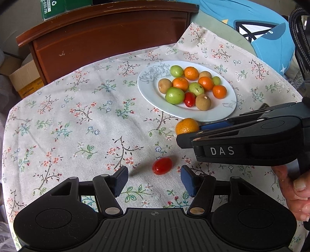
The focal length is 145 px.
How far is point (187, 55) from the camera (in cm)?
37.9
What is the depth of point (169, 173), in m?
0.178
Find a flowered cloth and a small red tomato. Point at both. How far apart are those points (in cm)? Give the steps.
Flowered cloth: pixel (77, 120), depth: about 22.2 cm
Small red tomato: pixel (162, 165), depth: about 17.0 cm
Offset across the image: about 15.4 cm
Depth offset = 22.2 - 17.0 = 5.2 cm
Straight-line distance = sqrt(offset across the image^2 + depth offset^2) = sqrt(15.4^2 + 5.2^2) = 16.3 cm
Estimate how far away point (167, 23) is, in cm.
32.5
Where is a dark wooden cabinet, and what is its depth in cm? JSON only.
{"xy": [108, 39], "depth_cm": 28.8}
